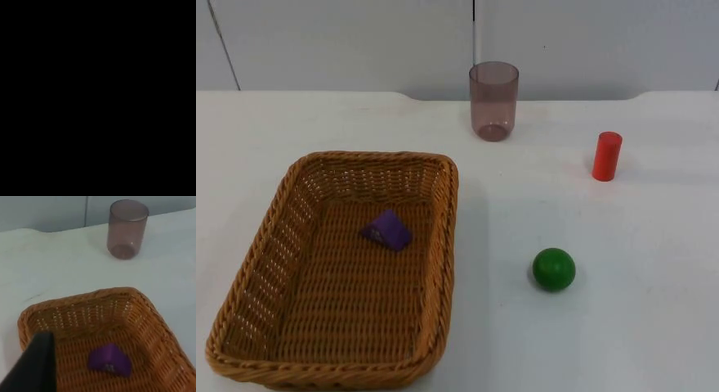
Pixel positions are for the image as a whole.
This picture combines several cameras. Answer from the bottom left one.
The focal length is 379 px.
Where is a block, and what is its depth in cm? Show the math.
Pixel: (110, 360)
Endpoints: (89, 353), (131, 363)
Apparent span = sqrt((131 - 89)**2 + (363 - 353)**2) = 43 px
Real span ~ 6.1 cm
Distance from the camera = focal length * real span / apparent span = 379 * 6.1 / 43 = 53.8 cm
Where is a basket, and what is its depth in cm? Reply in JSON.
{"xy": [77, 307], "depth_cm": 57.1}
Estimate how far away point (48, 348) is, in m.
0.133
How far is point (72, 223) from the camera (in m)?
0.849
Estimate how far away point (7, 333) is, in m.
0.596
